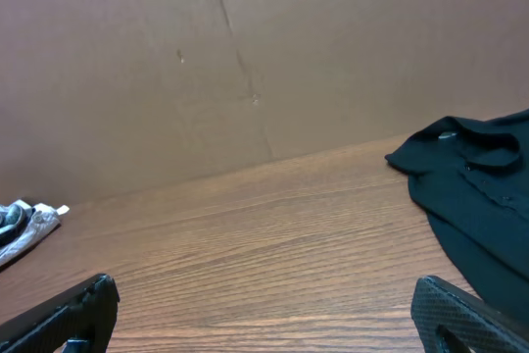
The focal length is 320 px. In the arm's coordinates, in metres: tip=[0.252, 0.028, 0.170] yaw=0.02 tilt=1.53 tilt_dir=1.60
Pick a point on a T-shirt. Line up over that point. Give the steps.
T-shirt: pixel (493, 170)
Going straight down, the gripper lands: below the picture
Error right in the picture: about 0.237 m
Error up in the picture: about 0.275 m
Picture right, in the arm's axes = (cos(yaw), sin(yaw)) = (cos(0.02), sin(0.02)) = (1.000, 0.020)
Picture up, in the arm's axes = (-sin(yaw), cos(yaw)) = (-0.020, 1.000)
Move = error right * picture right + error up * picture up = 0.237 * (1.000, 0.020) + 0.275 * (-0.020, 1.000) = (0.231, 0.280) m
Goal = tip + move = (0.252, 0.028) + (0.231, 0.280) = (0.483, 0.308) m
Distance to move = sqrt(0.231^2 + 0.280^2) = 0.363 m
Lined up to begin with (within 0.02 m)? 0.363 >= 0.02, so no
